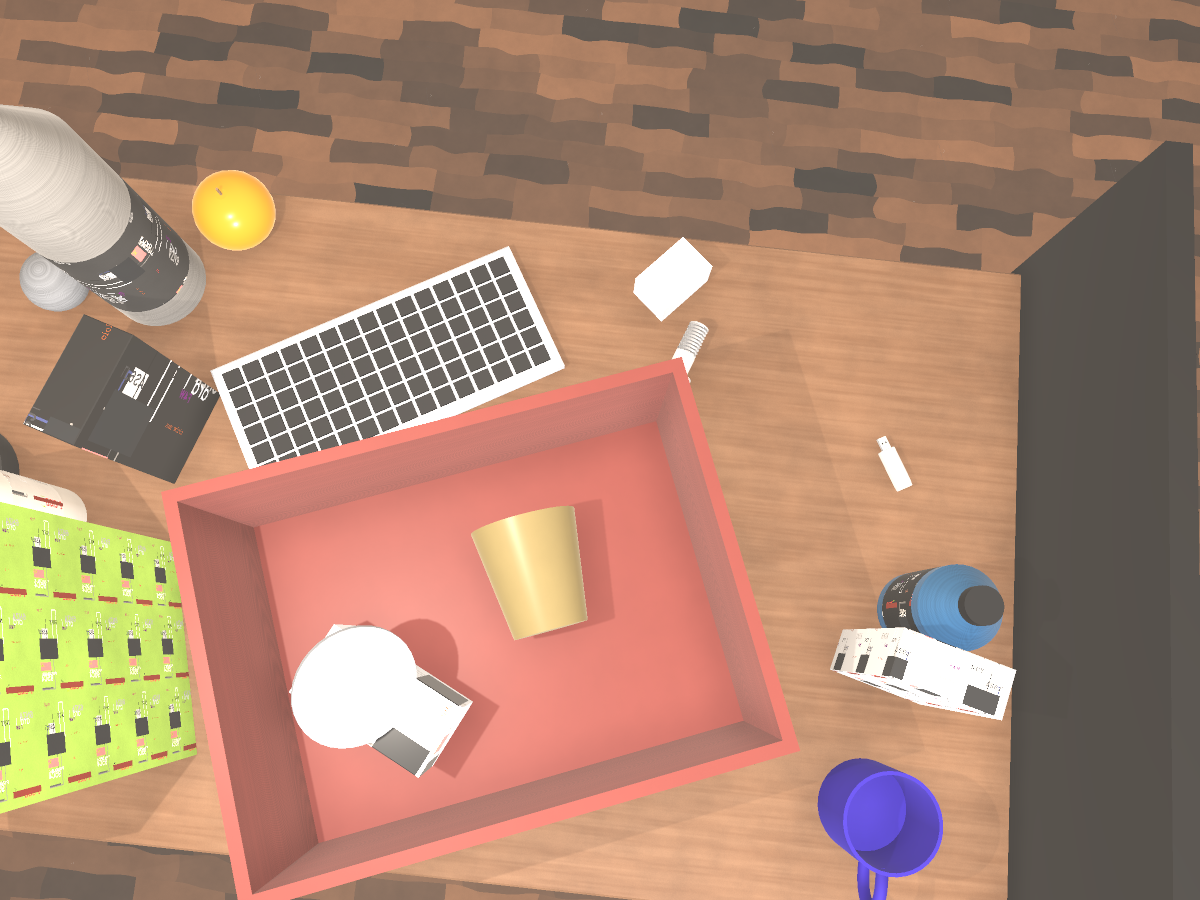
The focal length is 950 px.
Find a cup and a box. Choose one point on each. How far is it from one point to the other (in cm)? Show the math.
Cup: pixel (535, 569), depth ≈ 77.7 cm
Box: pixel (123, 401), depth ≈ 73.9 cm
Offset in the image plane ≈ 34.5 cm
Depth offset = 77.7 − 73.9 = 3.8 cm
Total distance = √(offset in the image plane² + depth offset²) = √(34.5² + 3.8²) = 34.7 cm
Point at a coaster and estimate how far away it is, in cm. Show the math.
Location: (353, 686)
Edges: (306, 734), (400, 640)
Size in pixels = √((400 − 306)² + (734 − 640)²) = 133 px
Physical size ≈ 9.7 cm
Depth = focal length × physical size ÷ size in pixels = 950 × 9.7 ÷ 133 = 69.3 cm
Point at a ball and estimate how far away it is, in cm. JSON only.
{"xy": [50, 285], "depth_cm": 85.5}
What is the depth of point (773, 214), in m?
1.746
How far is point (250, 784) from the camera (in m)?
0.698
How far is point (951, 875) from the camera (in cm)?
82.0
